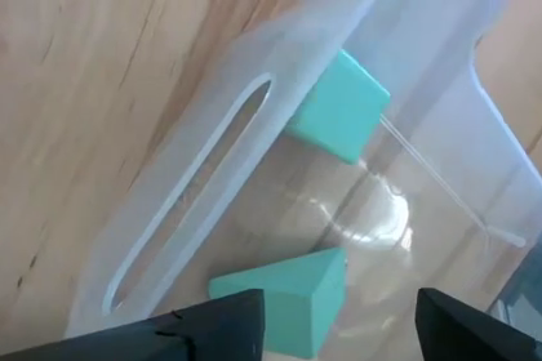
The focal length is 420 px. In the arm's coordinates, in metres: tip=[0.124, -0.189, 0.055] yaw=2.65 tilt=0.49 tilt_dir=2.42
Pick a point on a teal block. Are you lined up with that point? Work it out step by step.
Teal block: at (287, 277)
Where the gripper would land: (252, 223)
Gap right in the image ≈ 0.007 m
Gap up in the image ≈ -0.019 m
Image right, in the arm's axes = (cos(yaw), sin(yaw)) = (cos(2.65), sin(2.65)) = (-0.882, 0.472)
Image up, in the arm's axes = (-sin(yaw), cos(yaw)) = (-0.472, -0.882)
Move = gap right × image right + gap up × image up = 0.007 × (-0.882, 0.472) + (-0.019) × (-0.472, -0.882) = (0.003, 0.020) m
New position = tip + move = (0.124, -0.189) + (0.003, 0.020) = (0.127, -0.169) m
Distance to move = √(0.003² + 0.020²) = 0.02022 m
Lined up (within 0.02 m)? 0.02022 ≥ 0.02, so no
